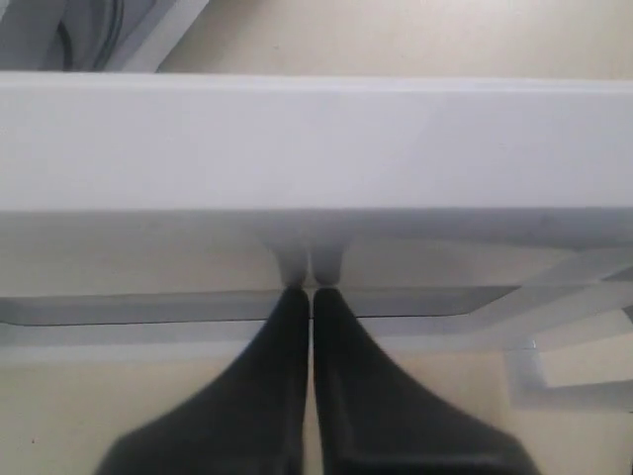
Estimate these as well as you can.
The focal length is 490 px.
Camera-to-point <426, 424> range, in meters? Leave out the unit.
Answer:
0.059
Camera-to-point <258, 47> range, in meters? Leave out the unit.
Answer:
0.413
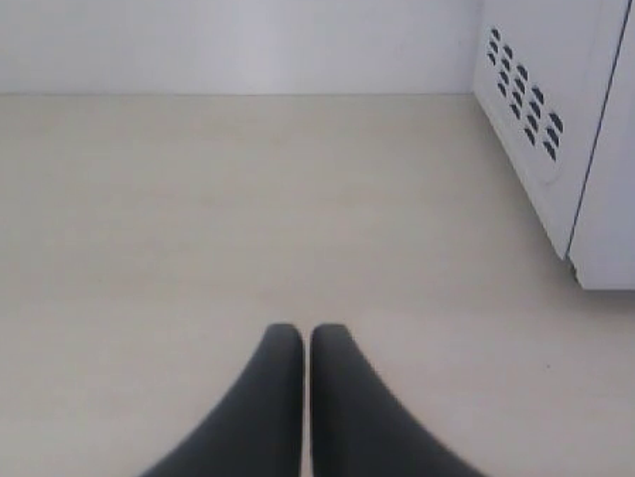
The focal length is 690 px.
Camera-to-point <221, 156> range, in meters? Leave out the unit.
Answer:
0.570
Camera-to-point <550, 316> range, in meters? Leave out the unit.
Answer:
0.406
